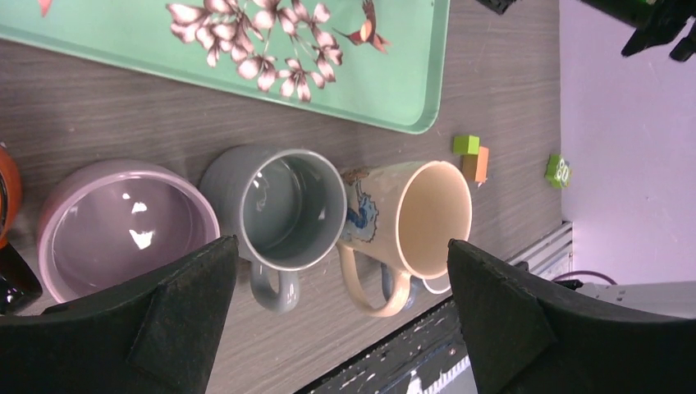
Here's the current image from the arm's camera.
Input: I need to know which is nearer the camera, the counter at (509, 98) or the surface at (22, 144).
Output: The surface at (22, 144)
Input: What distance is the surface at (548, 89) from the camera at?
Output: Around 658 mm
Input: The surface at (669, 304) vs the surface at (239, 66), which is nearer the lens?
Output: The surface at (239, 66)
